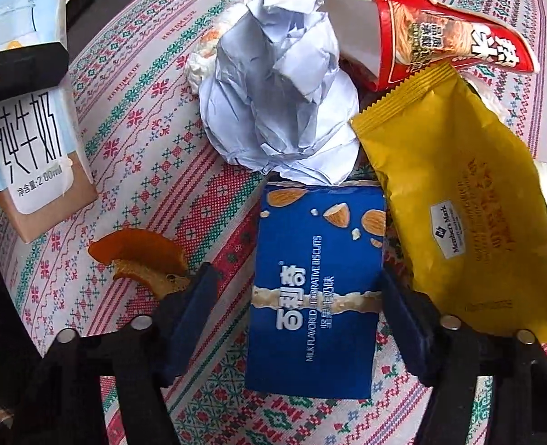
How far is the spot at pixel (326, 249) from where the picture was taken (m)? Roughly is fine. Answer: About 0.11m
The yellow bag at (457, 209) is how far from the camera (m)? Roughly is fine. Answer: About 0.10m
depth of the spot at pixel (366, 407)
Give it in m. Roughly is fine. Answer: About 0.11m
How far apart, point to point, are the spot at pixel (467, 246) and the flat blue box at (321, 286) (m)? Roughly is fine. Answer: About 0.06m
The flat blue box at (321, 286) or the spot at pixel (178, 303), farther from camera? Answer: The flat blue box at (321, 286)
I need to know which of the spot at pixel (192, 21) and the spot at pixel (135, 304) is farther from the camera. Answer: The spot at pixel (192, 21)
